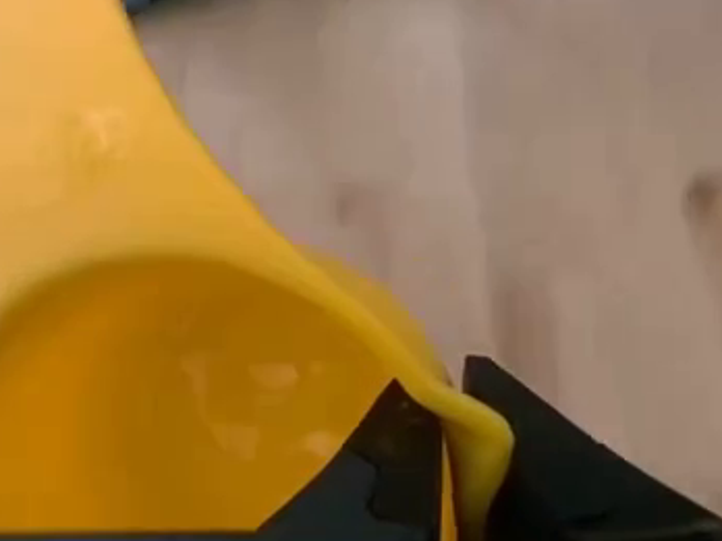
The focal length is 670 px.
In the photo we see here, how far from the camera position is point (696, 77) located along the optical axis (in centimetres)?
32.1

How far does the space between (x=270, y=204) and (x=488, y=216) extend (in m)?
0.126

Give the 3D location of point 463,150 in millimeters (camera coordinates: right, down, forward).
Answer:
(54, -63, 351)

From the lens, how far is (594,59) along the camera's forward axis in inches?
13.74

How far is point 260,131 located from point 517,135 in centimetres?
15.8

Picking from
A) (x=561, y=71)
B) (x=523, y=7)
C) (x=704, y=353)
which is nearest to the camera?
(x=704, y=353)

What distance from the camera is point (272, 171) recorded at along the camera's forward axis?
0.394 m

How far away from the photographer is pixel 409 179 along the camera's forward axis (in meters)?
0.354

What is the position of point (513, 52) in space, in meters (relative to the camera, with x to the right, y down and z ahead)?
(0.085, -0.121, 0.370)

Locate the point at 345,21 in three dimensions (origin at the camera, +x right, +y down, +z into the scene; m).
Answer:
(-0.010, -0.160, 0.434)

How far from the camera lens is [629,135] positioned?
1.048 feet

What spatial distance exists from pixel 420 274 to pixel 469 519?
0.243 metres

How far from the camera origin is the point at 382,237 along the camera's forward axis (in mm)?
343

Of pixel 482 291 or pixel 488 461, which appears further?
pixel 482 291

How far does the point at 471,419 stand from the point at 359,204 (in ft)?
0.930

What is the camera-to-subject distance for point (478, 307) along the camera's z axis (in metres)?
0.305

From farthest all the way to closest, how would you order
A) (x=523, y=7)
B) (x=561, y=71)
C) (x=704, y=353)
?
(x=523, y=7), (x=561, y=71), (x=704, y=353)

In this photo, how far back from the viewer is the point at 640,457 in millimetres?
251

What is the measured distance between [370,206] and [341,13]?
0.159 meters

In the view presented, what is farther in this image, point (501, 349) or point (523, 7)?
point (523, 7)

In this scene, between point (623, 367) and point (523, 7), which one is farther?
point (523, 7)

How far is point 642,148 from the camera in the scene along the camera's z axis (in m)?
0.314

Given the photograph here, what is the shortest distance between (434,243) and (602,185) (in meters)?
0.084
